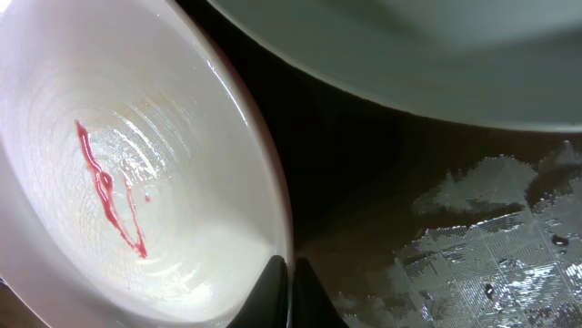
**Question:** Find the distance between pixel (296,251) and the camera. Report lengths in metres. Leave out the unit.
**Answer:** 0.110

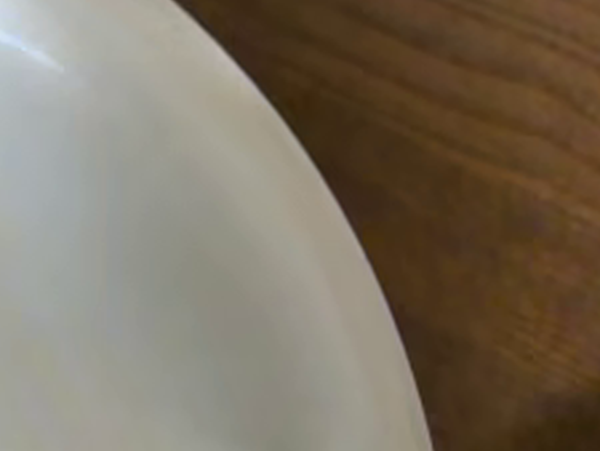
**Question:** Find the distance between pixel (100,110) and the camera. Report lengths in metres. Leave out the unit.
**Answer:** 0.119

